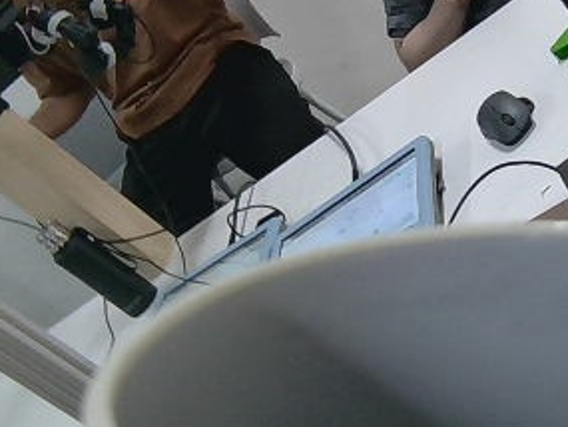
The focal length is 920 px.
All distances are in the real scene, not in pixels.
(1) How far is pixel 218,250 to pixel 128,88?
Solution: 1.9 feet
(2) Which one is more distant from the lens: pixel 270,348 or pixel 421,26?
Solution: pixel 421,26
(3) Tell me the distance from the viewpoint to pixel 293,416.
Solution: 0.4 feet
(4) How much is the distance from pixel 421,26 to pixel 405,206?
Solution: 1.8 feet
(5) please estimate depth for pixel 405,206
Solution: 3.9 feet
(6) So how far away from us is pixel 128,88 in this picture?
Solution: 6.8 feet
